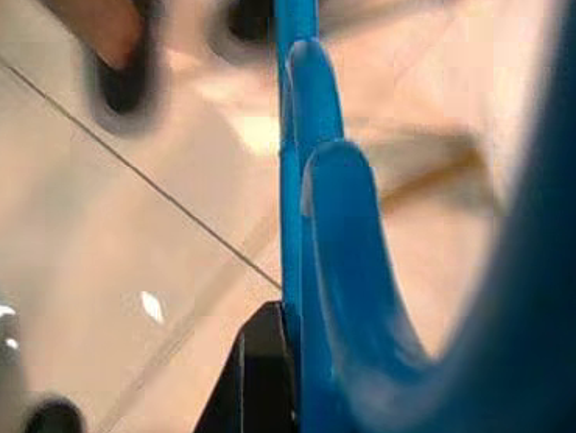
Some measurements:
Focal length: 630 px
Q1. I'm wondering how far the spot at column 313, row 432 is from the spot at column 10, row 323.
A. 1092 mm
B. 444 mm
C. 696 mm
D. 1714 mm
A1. C

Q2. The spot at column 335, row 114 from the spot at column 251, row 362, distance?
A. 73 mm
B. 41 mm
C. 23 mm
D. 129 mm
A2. B

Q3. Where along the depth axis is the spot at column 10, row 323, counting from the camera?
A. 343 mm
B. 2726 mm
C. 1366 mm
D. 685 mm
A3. D

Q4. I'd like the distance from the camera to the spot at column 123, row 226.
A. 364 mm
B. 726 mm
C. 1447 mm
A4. B

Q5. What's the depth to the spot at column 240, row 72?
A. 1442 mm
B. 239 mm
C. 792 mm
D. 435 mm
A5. C

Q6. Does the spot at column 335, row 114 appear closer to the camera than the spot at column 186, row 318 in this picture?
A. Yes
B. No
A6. A

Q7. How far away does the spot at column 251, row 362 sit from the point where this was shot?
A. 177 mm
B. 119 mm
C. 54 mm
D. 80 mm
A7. D

